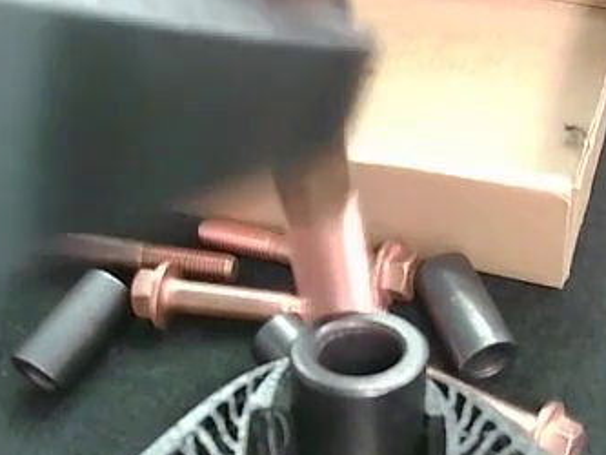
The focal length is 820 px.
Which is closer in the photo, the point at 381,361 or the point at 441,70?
the point at 381,361

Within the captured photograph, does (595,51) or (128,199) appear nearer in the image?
(128,199)

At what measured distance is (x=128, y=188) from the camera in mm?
70

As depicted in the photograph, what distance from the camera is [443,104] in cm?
31.1

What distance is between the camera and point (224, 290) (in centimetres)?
25.2

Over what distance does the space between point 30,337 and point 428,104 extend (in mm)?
162

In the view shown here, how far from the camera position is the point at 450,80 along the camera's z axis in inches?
12.60

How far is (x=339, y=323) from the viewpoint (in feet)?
0.387

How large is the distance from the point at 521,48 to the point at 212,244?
14.9 cm

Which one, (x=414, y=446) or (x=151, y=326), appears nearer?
(x=414, y=446)

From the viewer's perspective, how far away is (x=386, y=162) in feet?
0.746

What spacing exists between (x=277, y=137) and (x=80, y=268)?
0.695 feet

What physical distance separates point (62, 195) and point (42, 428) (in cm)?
19.7

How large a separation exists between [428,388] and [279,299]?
129mm

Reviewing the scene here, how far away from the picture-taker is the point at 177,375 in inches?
9.78

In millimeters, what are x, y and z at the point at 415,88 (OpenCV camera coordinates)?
(44, -54, 321)

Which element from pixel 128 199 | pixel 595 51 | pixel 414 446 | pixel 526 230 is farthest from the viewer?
pixel 595 51

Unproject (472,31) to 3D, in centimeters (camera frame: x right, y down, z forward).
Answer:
(7.0, -8.1, 33.9)

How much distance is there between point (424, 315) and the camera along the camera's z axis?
243 mm

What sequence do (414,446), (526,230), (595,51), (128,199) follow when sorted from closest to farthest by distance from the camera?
1. (128,199)
2. (414,446)
3. (526,230)
4. (595,51)

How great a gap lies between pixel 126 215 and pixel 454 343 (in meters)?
0.168

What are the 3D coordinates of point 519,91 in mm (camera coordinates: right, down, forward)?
(82, -51, 308)

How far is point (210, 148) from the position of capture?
0.249 ft
